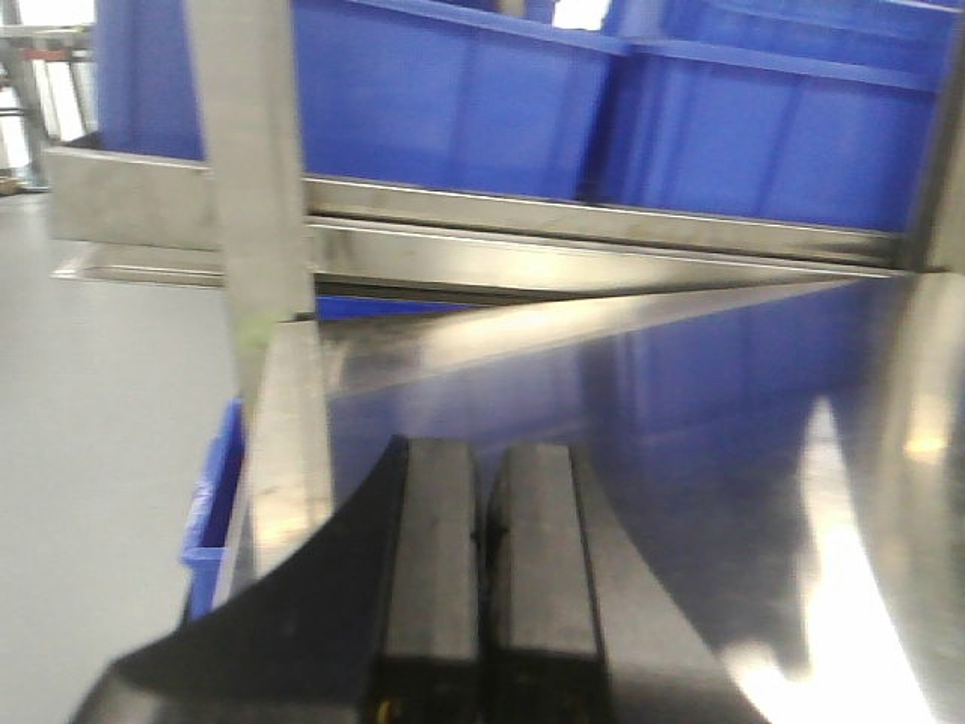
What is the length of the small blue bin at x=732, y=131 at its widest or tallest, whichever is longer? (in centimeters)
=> 29.8
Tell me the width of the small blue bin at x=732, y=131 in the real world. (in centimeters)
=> 14.5
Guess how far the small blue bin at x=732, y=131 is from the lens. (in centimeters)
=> 69.1
